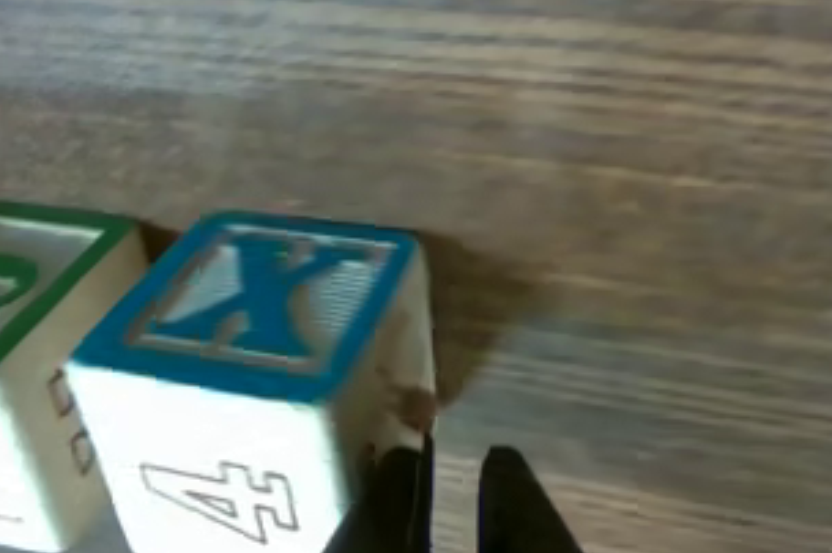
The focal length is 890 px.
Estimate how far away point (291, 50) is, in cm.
9.7
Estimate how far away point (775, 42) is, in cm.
8.3
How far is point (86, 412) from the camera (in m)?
0.091
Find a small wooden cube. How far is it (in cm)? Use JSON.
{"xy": [253, 368], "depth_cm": 8.7}
